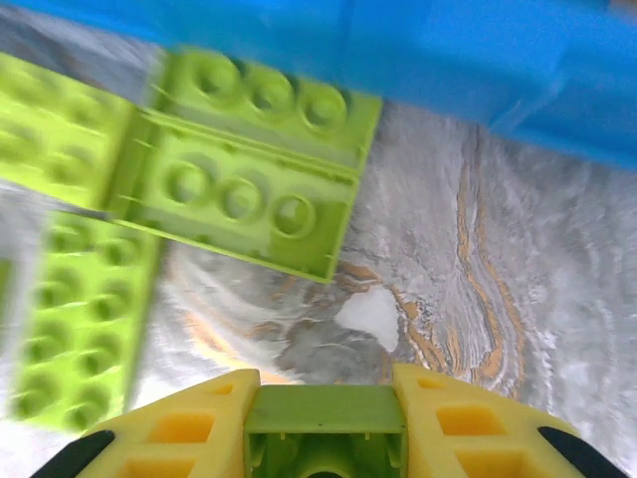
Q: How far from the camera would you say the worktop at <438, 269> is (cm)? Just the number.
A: 12.4
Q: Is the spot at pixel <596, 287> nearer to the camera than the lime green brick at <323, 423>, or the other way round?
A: lime green brick at <323, 423>
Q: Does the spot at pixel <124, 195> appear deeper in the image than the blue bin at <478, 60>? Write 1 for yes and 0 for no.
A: 1
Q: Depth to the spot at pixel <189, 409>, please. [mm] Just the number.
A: 71
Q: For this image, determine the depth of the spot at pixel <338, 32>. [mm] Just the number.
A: 73
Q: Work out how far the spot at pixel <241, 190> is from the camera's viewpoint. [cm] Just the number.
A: 11.2
